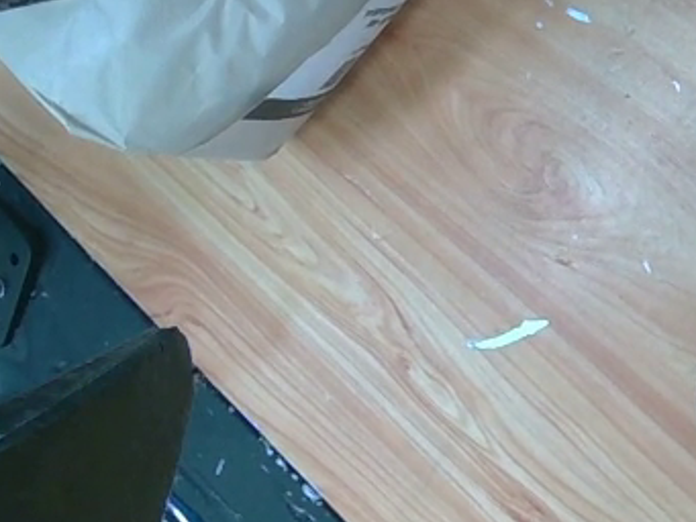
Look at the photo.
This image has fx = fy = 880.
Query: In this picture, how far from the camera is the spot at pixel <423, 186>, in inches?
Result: I'd estimate 12.0 in.
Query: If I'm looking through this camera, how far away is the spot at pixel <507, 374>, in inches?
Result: Its depth is about 11.6 in.
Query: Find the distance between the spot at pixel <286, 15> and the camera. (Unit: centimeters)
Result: It's about 24.1 cm away.
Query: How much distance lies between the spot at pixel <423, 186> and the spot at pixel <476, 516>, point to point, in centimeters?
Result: Close to 11.9 cm.
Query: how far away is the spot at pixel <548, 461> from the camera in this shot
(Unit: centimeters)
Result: I'd say 28.9 cm.
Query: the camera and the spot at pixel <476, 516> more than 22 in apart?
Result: Nope.
